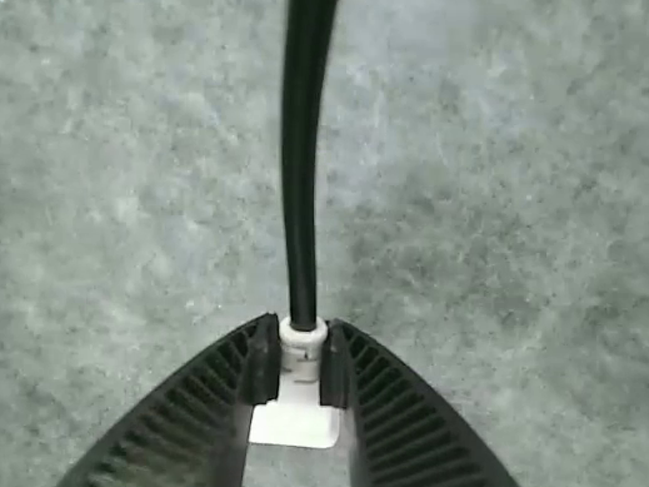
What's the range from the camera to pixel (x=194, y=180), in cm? 14.6
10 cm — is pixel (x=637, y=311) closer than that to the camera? No
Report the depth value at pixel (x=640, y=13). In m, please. 0.136
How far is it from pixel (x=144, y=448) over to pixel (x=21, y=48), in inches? 4.2
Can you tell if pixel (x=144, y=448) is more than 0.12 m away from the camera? No
